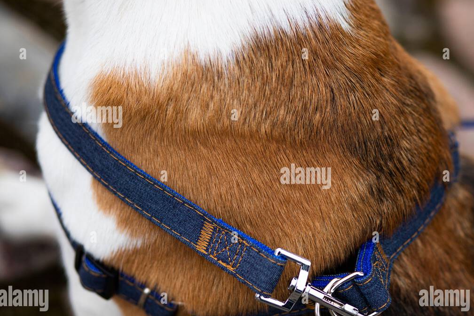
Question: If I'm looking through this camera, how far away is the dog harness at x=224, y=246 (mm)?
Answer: Maybe 387mm.

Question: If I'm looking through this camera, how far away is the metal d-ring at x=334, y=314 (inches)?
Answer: 15.6in from the camera.

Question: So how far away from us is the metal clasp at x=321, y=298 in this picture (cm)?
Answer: Around 38.8cm.

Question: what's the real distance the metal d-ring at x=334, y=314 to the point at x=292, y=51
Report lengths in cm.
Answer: Approximately 13.4cm.

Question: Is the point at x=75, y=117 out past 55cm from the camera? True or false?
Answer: False

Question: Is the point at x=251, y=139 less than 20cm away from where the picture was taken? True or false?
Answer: False

